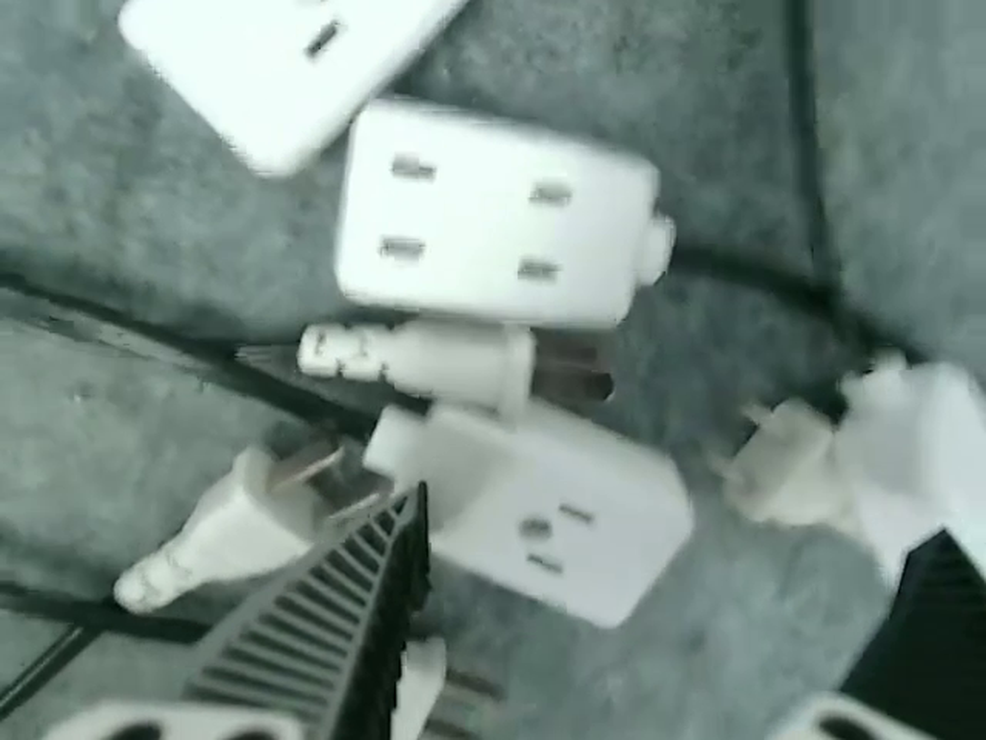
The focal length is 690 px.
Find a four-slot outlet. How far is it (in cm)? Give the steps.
Position in the image: (495, 215)
Opposite edges: (342, 196), (672, 243)
Size in pixels = √((672 - 342)² + (243 - 196)²) = 333 px
True size ≈ 5.2 cm
Depth = focal length × true size / size in pixels = 690 × 5.2 / 333 = 10.8 cm
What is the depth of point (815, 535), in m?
0.149
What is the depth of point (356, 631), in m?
0.085
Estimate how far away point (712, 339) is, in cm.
13.1
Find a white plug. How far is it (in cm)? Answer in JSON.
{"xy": [439, 356], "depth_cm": 11.3}
